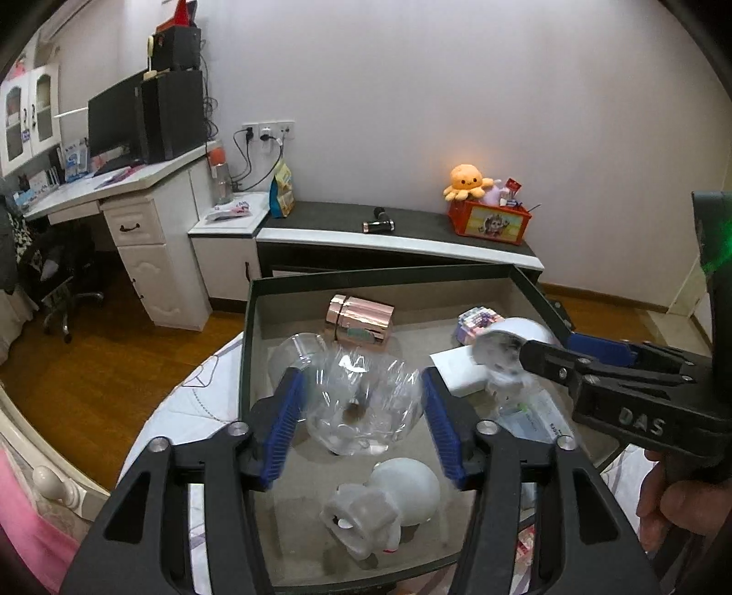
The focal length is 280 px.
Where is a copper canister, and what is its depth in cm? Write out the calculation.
Pixel: (357, 321)
Endpoints: (326, 315), (390, 328)
Apparent size = sqrt((390 - 326)^2 + (328 - 315)^2) = 65 px
Physical size ≈ 5.3 cm
Depth = focal length * physical size / apparent size = 280 * 5.3 / 65 = 22.8 cm
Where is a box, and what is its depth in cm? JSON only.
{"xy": [499, 224], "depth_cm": 105.4}
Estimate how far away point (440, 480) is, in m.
0.166
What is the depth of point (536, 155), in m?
1.014
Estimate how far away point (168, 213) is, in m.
0.810
